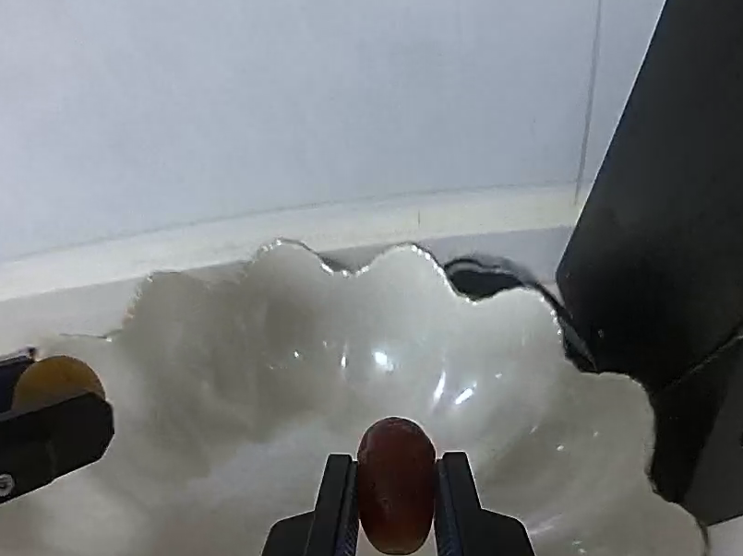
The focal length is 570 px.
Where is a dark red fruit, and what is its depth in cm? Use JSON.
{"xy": [395, 497], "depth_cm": 11.8}
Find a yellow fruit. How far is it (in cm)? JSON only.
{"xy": [54, 381], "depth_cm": 12.5}
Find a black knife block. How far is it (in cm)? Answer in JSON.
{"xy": [720, 198], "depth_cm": 15.0}
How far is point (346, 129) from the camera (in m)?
0.28
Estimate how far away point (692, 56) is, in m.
0.15
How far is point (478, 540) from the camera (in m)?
0.09
